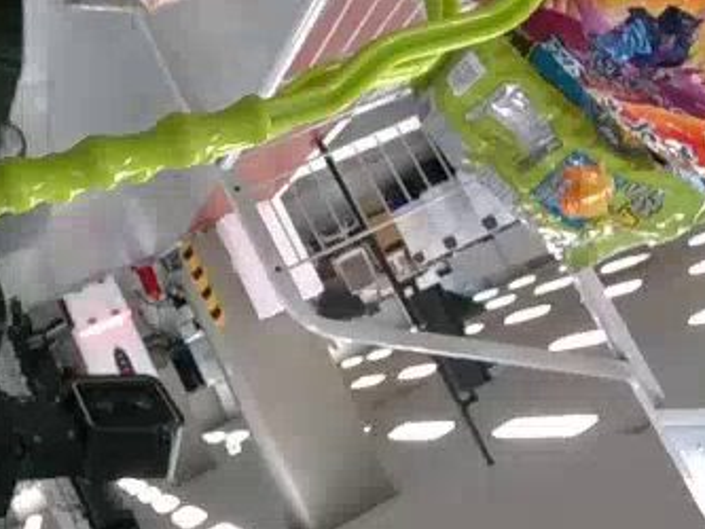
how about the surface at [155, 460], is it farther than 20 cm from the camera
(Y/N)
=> Y
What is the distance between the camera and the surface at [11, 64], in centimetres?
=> 25.8 cm
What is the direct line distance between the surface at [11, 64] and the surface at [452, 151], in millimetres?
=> 482 mm
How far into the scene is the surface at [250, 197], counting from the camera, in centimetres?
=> 67.5 cm
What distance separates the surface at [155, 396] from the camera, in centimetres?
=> 38.6 cm
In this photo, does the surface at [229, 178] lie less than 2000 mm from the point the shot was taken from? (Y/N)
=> Y
